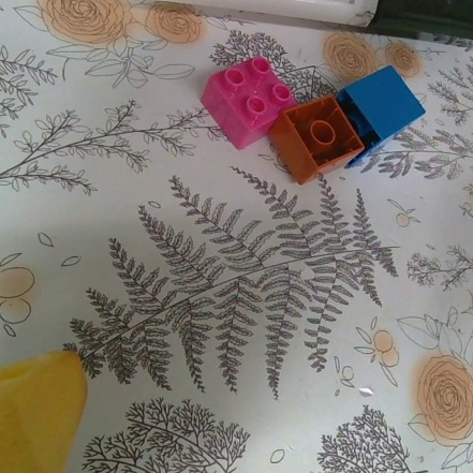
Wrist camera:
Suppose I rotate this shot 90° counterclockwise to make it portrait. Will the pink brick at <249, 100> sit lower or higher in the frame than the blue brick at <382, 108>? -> lower
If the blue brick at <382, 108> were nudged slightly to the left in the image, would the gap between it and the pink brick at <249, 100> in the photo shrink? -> yes
